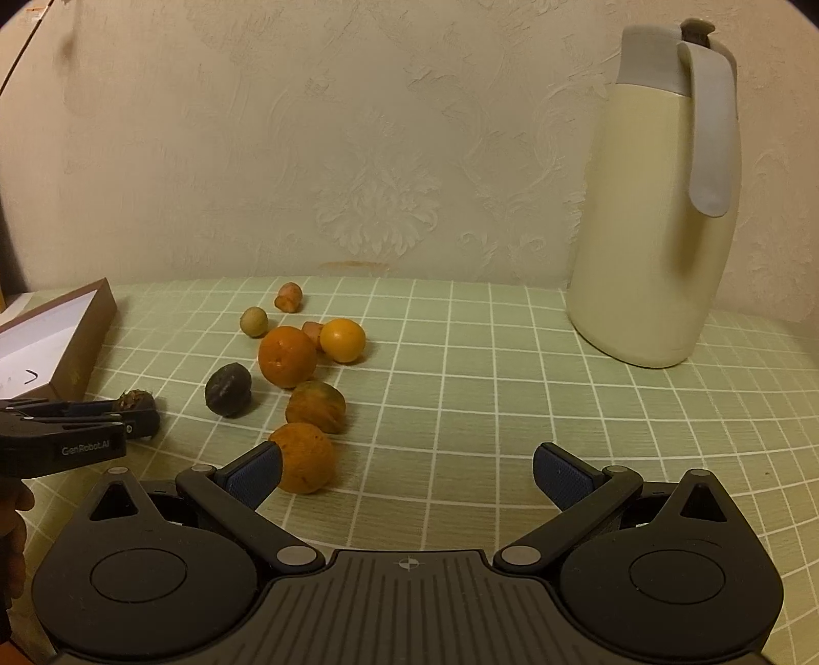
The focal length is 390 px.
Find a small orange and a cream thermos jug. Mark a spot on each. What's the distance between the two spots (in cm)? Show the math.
Small orange: at (342, 338), depth ≈ 27.6 cm
Cream thermos jug: at (658, 220), depth ≈ 20.6 cm
Offset across the image ≈ 22.9 cm
Depth offset = 27.6 − 20.6 = 7.0 cm
Distance = √(offset across the image² + depth offset²) = √(22.9² + 7.0²) = 23.9 cm
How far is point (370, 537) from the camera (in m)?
0.182
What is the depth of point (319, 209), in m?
0.384
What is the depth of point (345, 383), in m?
0.274
